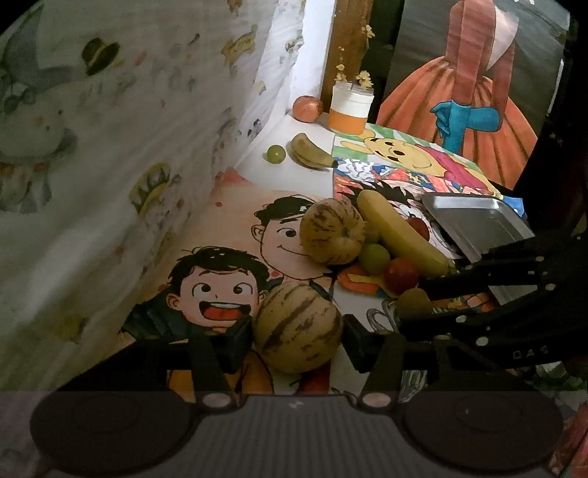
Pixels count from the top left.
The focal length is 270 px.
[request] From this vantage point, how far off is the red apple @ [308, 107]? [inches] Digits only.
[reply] 19.3
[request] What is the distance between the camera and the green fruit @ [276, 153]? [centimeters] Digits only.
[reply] 34.7
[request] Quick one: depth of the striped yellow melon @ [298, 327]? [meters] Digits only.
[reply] 0.123
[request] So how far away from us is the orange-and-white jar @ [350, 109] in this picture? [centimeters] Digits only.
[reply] 45.6
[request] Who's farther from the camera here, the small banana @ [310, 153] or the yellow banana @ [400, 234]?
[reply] small banana
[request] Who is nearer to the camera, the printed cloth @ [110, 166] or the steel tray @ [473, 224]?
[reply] printed cloth
